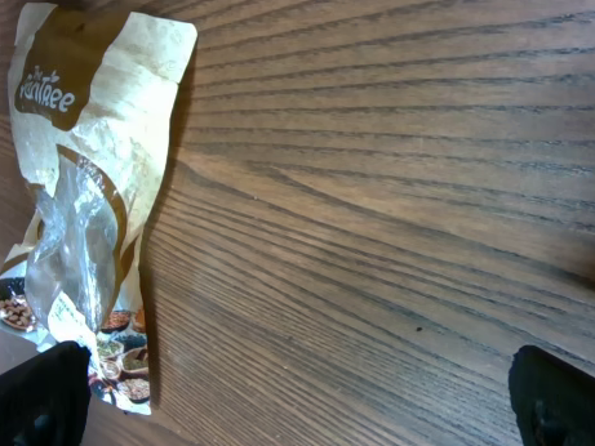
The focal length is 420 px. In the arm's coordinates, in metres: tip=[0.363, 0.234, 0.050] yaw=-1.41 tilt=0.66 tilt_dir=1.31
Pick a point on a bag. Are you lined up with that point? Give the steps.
Bag: pixel (83, 201)
Going straight down, the gripper lands at: (410, 289)
Offset right in the picture ≈ -0.156 m
Offset up in the picture ≈ 0.020 m
Picture right, in the arm's axes = (cos(yaw), sin(yaw)) = (cos(-1.41), sin(-1.41)) = (0.160, -0.987)
Picture up, in the arm's axes = (-sin(yaw), cos(yaw)) = (0.987, 0.160)
Move = offset right * picture right + offset up * picture up = -0.156 * (0.160, -0.987) + 0.020 * (0.987, 0.160) = (-0.005, 0.157) m
Goal = tip + move = (0.363, 0.234) + (-0.005, 0.157) = (0.358, 0.391) m
Length of the move = sqrt((-0.005)^2 + 0.157^2) = 0.157 m
Lined up (within 0.02 m)? 0.157 >= 0.02, so no
